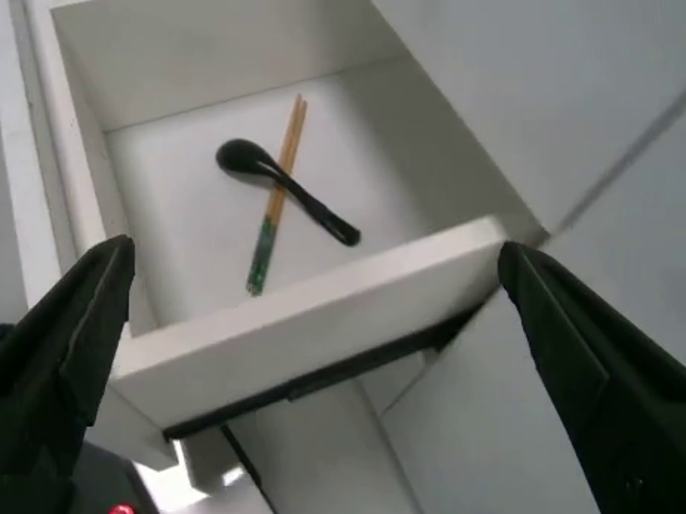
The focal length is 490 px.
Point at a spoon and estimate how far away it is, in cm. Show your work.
Position in the image: (245, 157)
Edge pixels: (221, 145), (359, 231)
Size in the image = sqrt((359 - 221)^2 + (231 - 145)^2) = 163 px
Real size: about 16.2 cm
Depth = focal length * real size / size in the image = 490 * 16.2 / 163 = 48.7 cm
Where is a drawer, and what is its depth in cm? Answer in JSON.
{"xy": [169, 76], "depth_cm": 47.7}
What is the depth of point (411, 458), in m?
0.54
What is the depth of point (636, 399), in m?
0.07
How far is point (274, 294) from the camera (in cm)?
27.3
